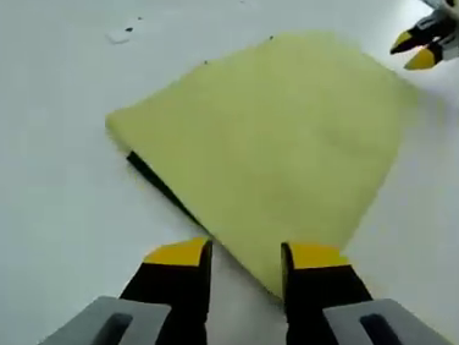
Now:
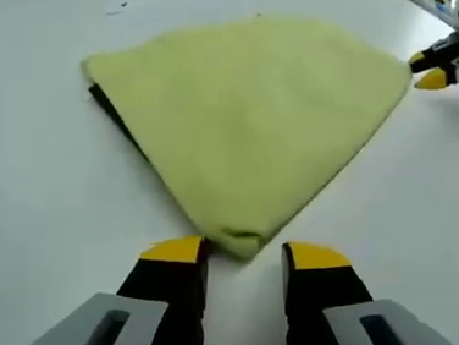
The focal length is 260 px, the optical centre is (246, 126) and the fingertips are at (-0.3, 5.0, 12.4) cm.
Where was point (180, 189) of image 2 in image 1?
[230, 242]
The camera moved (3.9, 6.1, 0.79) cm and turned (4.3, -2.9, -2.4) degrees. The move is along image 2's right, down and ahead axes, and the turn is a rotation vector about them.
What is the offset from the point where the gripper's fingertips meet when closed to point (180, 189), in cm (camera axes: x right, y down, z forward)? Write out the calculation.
In image 1: (230, 242)
Lens distortion: too large to triangulate
Depth by eye: about 13.6 cm
Right of the camera: about -3.7 cm
Down from the camera: about 3.4 cm
Offset = (right, down, depth) - fingertips = (-3.7, 3.4, 13.6) - (-0.3, 5.0, 12.4) = (-3.4, -1.6, 1.2) cm
Between the fingers? maybe
